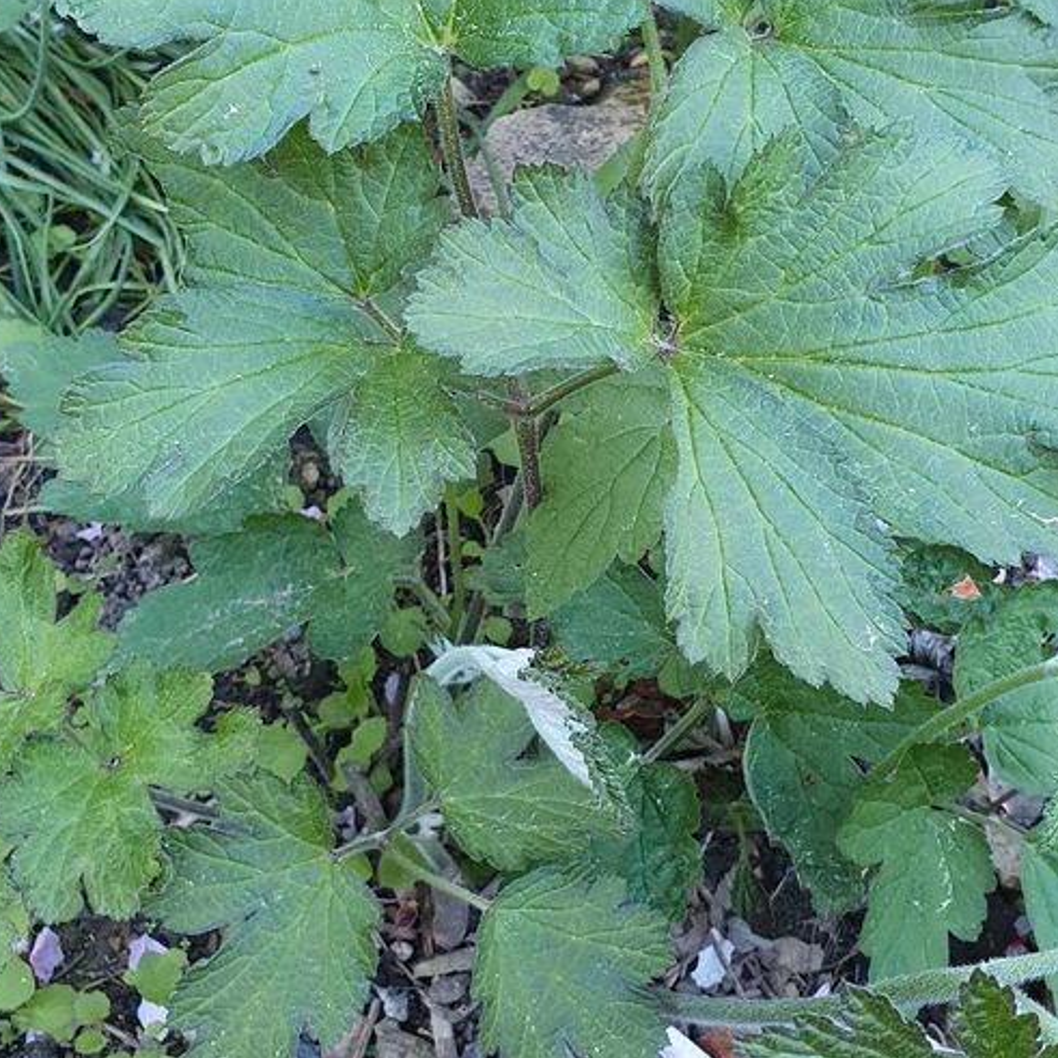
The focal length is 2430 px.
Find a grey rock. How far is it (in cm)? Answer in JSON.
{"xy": [557, 138], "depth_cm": 69.9}
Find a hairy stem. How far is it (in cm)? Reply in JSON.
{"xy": [1005, 688], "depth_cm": 47.8}
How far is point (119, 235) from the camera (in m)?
0.68
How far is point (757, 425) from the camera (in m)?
0.44
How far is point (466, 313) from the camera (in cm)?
42.8
